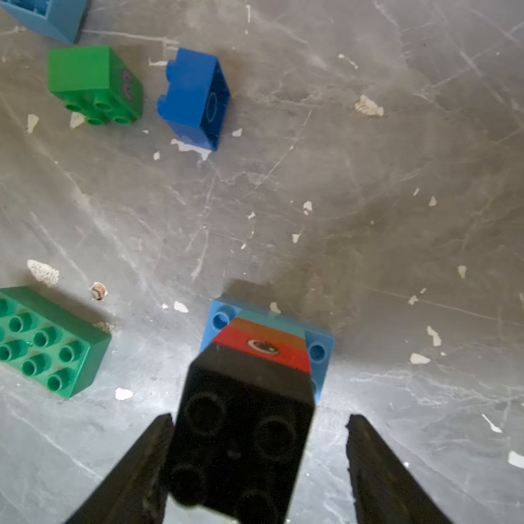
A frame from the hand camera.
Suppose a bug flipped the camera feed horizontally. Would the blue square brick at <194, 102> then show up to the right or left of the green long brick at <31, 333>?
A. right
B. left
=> B.
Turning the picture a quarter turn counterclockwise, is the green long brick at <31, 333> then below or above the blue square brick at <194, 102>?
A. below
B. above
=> A.
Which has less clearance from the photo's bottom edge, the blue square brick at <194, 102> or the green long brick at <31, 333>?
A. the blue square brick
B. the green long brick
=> B.
